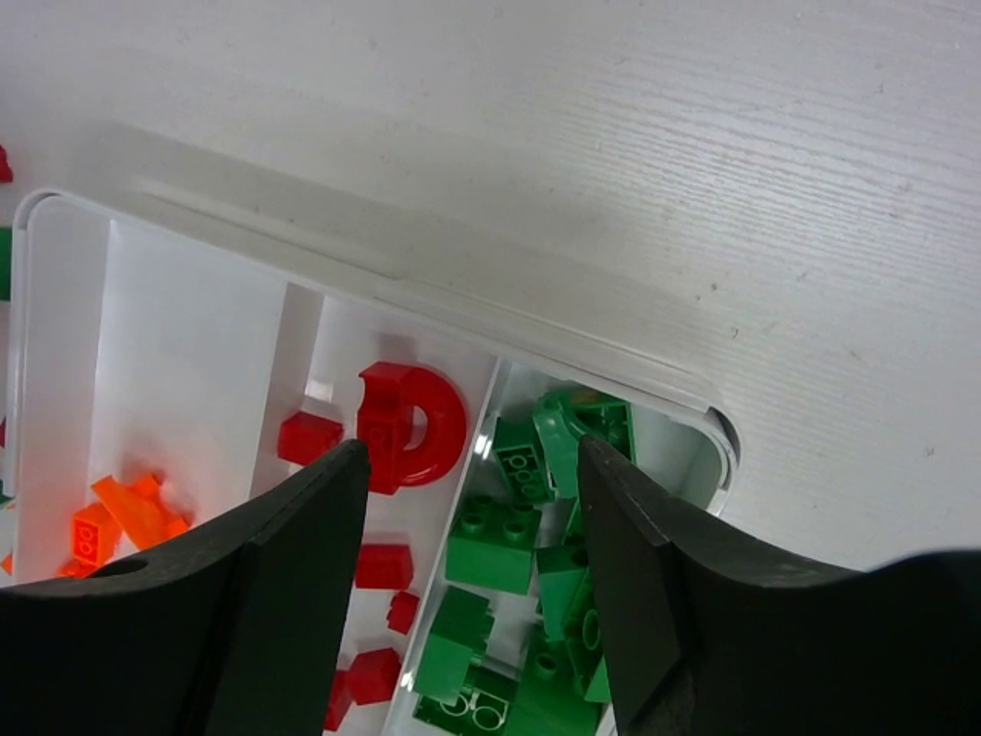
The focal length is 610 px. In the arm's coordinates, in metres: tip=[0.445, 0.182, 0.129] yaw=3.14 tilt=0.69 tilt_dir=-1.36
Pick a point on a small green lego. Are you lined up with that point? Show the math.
Small green lego: at (515, 437)
Where the gripper would land if lowered vertically: (521, 377)
Gap right in the image ≈ 0.000 m
Gap up in the image ≈ -0.020 m
Image right, in the arm's axes = (cos(yaw), sin(yaw)) = (cos(3.14), sin(3.14)) = (-1.000, 0.002)
Image up, in the arm's axes = (-sin(yaw), cos(yaw)) = (-0.002, -1.000)
Move = gap right × image right + gap up × image up = 0.000 × (-1.000, 0.002) + (-0.020) × (-0.002, -1.000) = (0.000, 0.020) m
New position = tip + move = (0.445, 0.182) + (0.000, 0.020) = (0.445, 0.202) m
Length of the move = √(0.000² + 0.020²) = 0.02000 m
Lined up (within 0.02 m)? 0.02000 ≥ 0.02, so no
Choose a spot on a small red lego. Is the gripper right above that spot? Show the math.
Small red lego: at (373, 675)
Where the gripper would land if lowered vertically: (521, 377)
Gap right in the image ≈ -0.068 m
Gap up in the image ≈ -0.140 m
Image right, in the arm's axes = (cos(yaw), sin(yaw)) = (cos(3.14), sin(3.14)) = (-1.000, 0.002)
Image up, in the arm's axes = (-sin(yaw), cos(yaw)) = (-0.002, -1.000)
Move = gap right × image right + gap up × image up = -0.068 × (-1.000, 0.002) + (-0.140) × (-0.002, -1.000) = (0.068, 0.140) m
New position = tip + move = (0.445, 0.182) + (0.068, 0.140) = (0.513, 0.322) m
Length of the move = √(0.068² + 0.140²) = 0.156 m
Lined up (within 0.02 m)? 0.156 ≥ 0.02, so no
